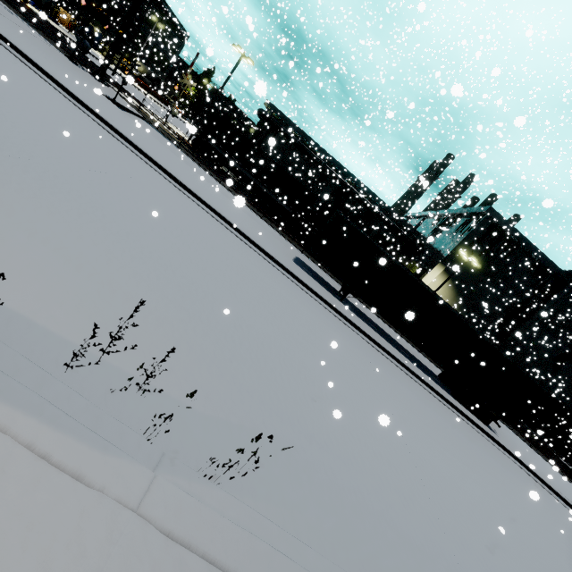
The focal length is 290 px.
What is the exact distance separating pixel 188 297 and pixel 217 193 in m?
12.6

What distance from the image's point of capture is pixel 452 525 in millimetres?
5852

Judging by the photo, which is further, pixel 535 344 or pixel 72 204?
pixel 535 344

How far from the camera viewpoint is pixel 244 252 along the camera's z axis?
1166 centimetres

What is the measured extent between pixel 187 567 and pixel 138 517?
20.6 inches

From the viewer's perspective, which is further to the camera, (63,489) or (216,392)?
(216,392)

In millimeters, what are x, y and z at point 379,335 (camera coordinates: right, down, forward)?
(5240, 2783, 16047)

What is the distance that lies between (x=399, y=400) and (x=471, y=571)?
5.12m

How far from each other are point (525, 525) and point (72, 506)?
41.4ft

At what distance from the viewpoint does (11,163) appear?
17.7 ft

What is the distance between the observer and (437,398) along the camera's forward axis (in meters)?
14.4

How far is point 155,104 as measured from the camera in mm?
46438

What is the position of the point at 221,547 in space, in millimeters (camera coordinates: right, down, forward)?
(-549, 2216, 2424)

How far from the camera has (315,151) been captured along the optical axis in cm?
4219

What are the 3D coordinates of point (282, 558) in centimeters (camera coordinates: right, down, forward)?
(-3, 257, 270)

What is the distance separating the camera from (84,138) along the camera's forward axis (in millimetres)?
9422

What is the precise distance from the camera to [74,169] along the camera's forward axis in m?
7.05

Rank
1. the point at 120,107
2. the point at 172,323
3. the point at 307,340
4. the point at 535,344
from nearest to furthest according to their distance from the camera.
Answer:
the point at 172,323 → the point at 307,340 → the point at 120,107 → the point at 535,344

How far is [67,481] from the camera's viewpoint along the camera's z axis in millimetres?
2123

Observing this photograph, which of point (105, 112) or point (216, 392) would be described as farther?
point (105, 112)

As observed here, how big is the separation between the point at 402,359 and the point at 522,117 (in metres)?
13.0

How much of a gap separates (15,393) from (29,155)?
6199mm

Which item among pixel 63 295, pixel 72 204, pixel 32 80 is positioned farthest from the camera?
pixel 32 80
